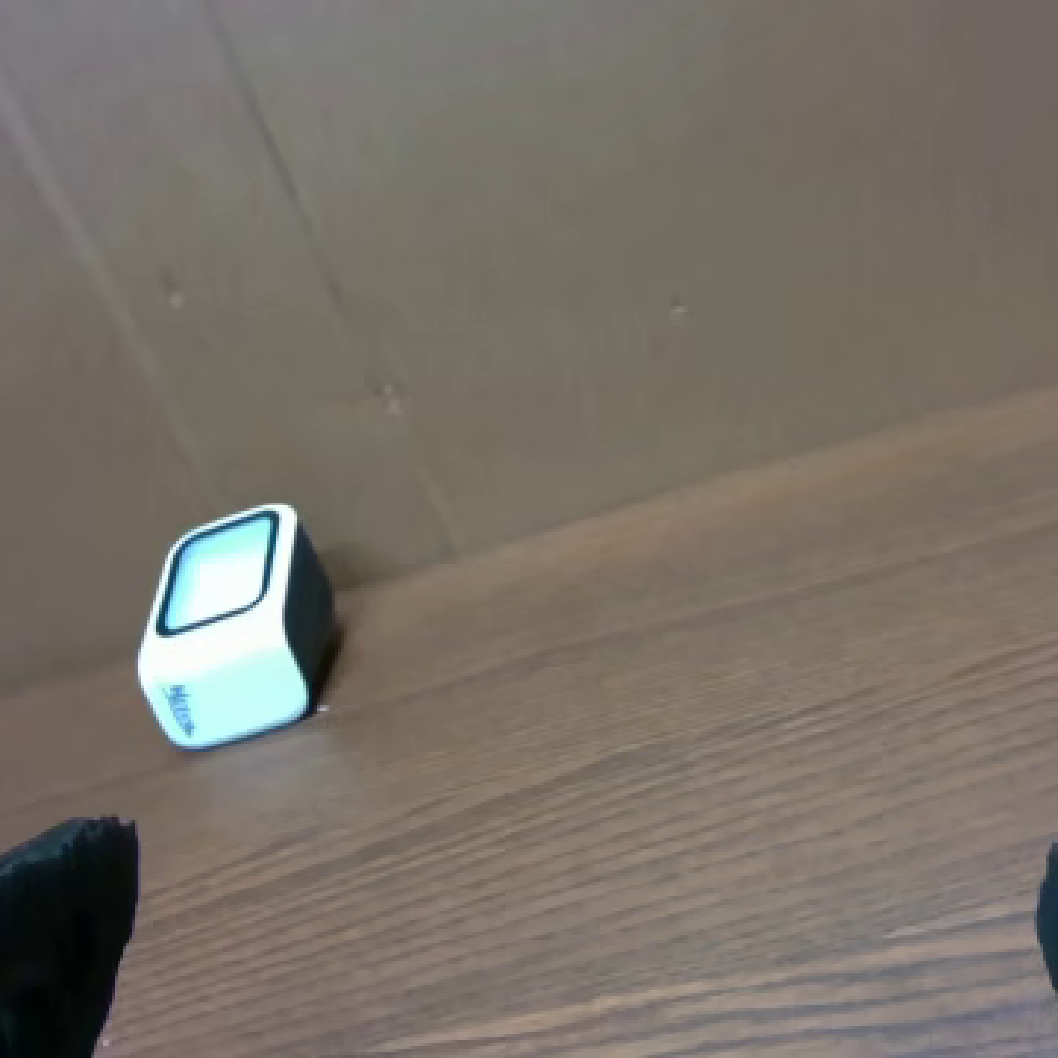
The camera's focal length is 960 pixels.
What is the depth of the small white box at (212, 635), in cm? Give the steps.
Physical span ≈ 11.2 cm
Edges: (139, 660), (331, 596)
Span in pixels = √((331 - 139)² + (660 - 596)²) = 202 px
Distance = focal length × physical span / span in pixels = 960 × 11.2 / 202 = 53.2 cm
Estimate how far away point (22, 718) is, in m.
0.657
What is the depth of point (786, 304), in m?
0.581
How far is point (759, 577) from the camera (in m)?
0.498
